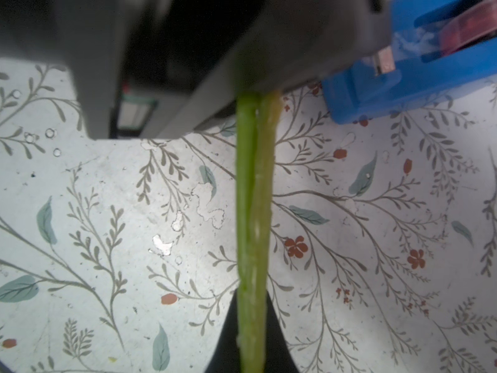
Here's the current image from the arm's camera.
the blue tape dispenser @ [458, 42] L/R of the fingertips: right
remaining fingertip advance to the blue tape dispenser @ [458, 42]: 0.060 m
